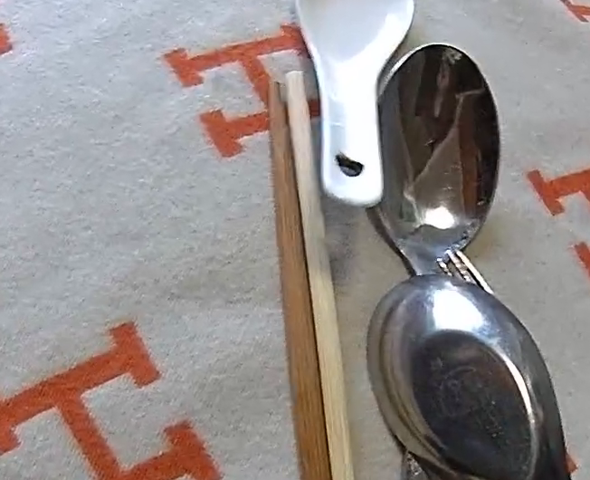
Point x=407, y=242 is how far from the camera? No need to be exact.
Around 15 centimetres.

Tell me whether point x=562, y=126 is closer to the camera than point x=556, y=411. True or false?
false

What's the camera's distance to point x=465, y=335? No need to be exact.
It's roughly 13 centimetres from the lens.

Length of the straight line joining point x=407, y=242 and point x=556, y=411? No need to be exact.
Best guess: 6 centimetres.

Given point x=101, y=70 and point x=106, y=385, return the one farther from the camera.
Point x=101, y=70 is farther.

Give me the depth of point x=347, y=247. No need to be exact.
Approximately 15 centimetres.

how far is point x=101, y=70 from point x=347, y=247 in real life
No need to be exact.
approx 9 centimetres

